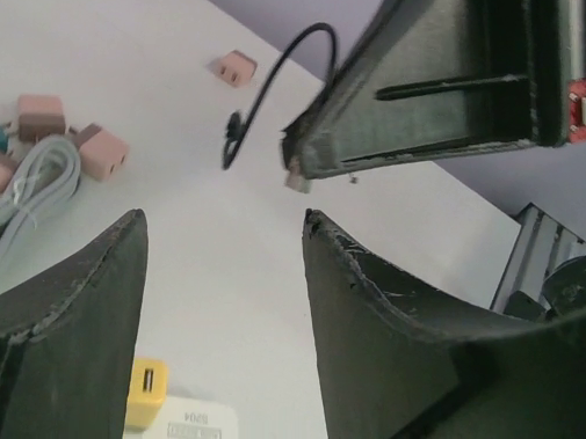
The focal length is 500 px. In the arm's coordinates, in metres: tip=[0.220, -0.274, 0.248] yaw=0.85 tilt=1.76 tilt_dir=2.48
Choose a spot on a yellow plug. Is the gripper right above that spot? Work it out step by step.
Yellow plug: pixel (150, 372)
Spot straight below the gripper: below the picture
Error right in the picture ≈ 0.011 m
Error up in the picture ≈ 0.036 m
Picture right, in the arm's axes = (cos(yaw), sin(yaw)) = (cos(0.85), sin(0.85)) = (0.660, 0.751)
Picture up, in the arm's axes = (-sin(yaw), cos(yaw)) = (-0.751, 0.660)
Move = error right · picture right + error up · picture up = 0.011 · (0.660, 0.751) + 0.036 · (-0.751, 0.660) = (-0.020, 0.032) m
Target = tip + move = (0.220, -0.274) + (-0.020, 0.032) = (0.200, -0.242) m
Length of the move = √((-0.020)² + 0.032²) = 0.038 m
Lined up (within 0.02 m)? 0.038 ≥ 0.02, so no
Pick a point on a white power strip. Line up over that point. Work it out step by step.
White power strip: pixel (185, 412)
Spot straight below the gripper: below the picture
Error right in the picture ≈ 0.043 m
Error up in the picture ≈ 0.037 m
Picture right, in the arm's axes = (cos(yaw), sin(yaw)) = (cos(0.85), sin(0.85)) = (0.660, 0.751)
Picture up, in the arm's axes = (-sin(yaw), cos(yaw)) = (-0.751, 0.660)
Move = error right · picture right + error up · picture up = 0.043 · (0.660, 0.751) + 0.037 · (-0.751, 0.660) = (0.001, 0.057) m
Target = tip + move = (0.220, -0.274) + (0.001, 0.057) = (0.221, -0.217) m
Length of the move = √(0.001² + 0.057²) = 0.057 m
Lined up before moving (within 0.02 m)? 0.057 ≥ 0.02, so no
